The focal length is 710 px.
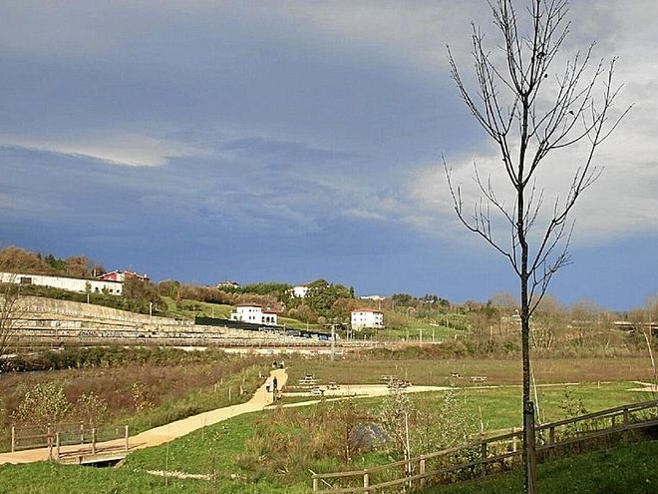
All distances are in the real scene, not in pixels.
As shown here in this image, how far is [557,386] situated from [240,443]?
1012 inches

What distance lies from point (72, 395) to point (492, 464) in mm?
27115

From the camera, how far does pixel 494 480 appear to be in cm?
1456

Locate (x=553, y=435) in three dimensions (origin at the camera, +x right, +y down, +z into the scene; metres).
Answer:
(5.12, 4.29, 16.12)

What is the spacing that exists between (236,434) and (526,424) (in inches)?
816

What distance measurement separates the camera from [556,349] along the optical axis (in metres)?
78.0

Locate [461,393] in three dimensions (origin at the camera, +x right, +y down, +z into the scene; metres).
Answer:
(6.98, 7.74, 37.47)

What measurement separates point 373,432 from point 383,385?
80.3ft

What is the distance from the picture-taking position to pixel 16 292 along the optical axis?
76945mm

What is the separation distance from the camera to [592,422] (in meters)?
18.5

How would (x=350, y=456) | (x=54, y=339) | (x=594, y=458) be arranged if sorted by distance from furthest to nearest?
(x=54, y=339) → (x=350, y=456) → (x=594, y=458)

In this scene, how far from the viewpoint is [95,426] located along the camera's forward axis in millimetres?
27739

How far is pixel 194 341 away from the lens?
7862 centimetres

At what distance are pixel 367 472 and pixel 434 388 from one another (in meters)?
26.3

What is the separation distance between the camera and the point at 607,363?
62.2m

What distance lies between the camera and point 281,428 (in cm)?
2564

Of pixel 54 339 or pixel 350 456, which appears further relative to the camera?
pixel 54 339

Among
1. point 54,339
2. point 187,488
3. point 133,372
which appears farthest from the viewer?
point 54,339

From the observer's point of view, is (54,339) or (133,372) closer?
(133,372)

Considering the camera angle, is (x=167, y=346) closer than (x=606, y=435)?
No

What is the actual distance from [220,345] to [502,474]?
2592 inches

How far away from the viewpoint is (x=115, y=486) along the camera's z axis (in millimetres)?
17803

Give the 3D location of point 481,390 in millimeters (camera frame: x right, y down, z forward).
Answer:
(8900, 8403, 41517)
